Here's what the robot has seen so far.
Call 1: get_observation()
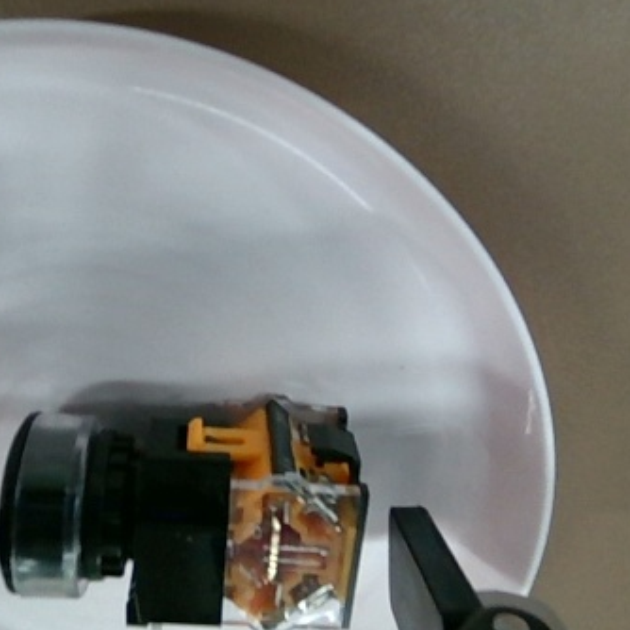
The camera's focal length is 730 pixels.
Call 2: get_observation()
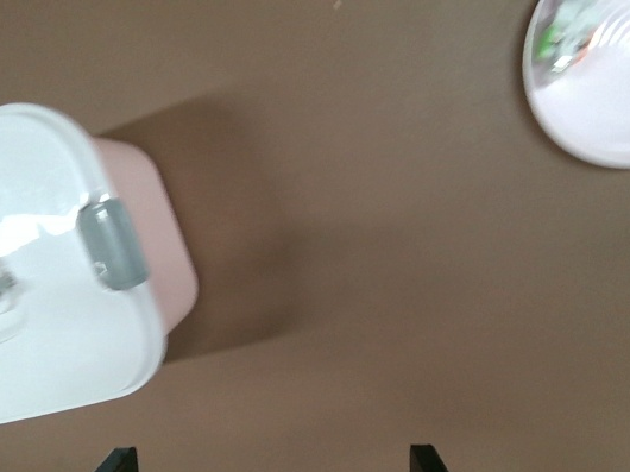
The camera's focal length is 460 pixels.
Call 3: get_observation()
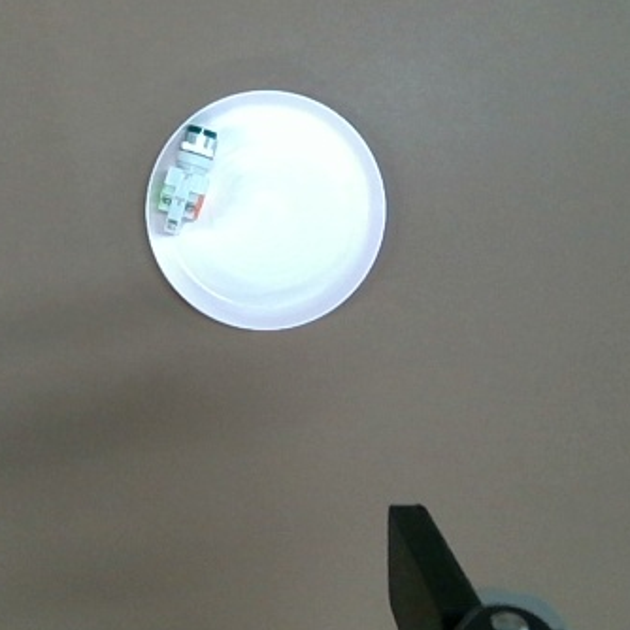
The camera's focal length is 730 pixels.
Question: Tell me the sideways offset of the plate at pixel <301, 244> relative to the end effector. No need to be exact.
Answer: Right 0.08 m.

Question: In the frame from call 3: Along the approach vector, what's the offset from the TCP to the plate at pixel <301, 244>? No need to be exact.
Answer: Around 0.42 m.

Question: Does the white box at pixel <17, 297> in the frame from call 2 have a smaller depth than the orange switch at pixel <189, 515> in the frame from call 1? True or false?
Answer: False.

